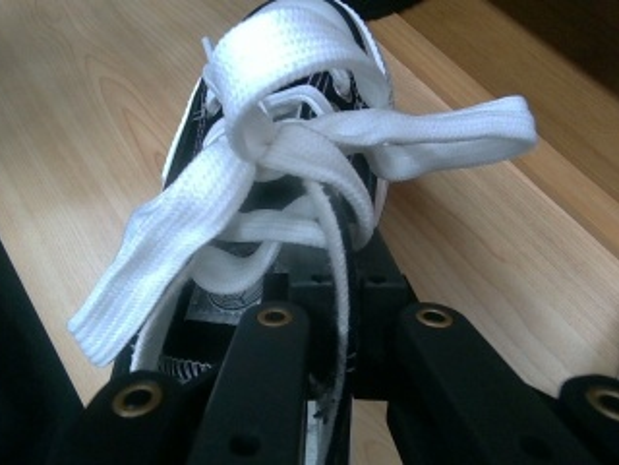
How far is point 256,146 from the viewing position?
0.081m

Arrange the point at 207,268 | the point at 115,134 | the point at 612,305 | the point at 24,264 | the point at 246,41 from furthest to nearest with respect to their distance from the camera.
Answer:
the point at 115,134 → the point at 24,264 → the point at 612,305 → the point at 207,268 → the point at 246,41

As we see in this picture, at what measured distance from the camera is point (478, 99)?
11.37 inches

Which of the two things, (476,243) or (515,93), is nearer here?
(476,243)

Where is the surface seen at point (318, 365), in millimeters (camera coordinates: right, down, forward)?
(2, 26, 83)

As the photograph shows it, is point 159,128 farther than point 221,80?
Yes

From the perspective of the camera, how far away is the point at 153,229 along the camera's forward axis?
85 millimetres

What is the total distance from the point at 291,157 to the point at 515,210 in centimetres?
22.6

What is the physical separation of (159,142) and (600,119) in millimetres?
297

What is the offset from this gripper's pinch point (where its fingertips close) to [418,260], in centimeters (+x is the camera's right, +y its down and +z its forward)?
(6.4, 1.1, 15.0)

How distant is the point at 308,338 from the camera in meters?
0.069

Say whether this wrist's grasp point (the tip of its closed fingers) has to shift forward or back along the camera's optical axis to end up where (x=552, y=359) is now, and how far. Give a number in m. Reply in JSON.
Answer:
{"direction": "forward", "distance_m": 0.128}

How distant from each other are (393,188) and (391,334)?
0.207m

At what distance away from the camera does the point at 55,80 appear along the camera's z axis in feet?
1.072

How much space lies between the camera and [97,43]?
1.100 ft

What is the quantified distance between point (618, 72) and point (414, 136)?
27.9 centimetres

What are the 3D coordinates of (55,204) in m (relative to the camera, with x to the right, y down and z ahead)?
(-0.183, -0.020, 0.291)

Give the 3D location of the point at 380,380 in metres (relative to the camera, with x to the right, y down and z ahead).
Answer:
(0.014, 0.029, 0.083)

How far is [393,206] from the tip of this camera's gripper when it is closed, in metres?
0.171

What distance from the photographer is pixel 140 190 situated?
290 millimetres

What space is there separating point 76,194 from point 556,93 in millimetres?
338

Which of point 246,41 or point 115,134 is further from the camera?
point 115,134

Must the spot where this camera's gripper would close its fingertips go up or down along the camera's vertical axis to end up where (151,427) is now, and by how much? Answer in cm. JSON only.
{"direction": "down", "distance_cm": 1.8}

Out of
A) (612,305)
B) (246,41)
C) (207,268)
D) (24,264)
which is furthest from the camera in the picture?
(24,264)

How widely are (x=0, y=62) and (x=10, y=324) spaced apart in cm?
22.0

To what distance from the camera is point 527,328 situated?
24.6 cm

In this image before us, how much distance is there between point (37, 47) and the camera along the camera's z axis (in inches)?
13.36
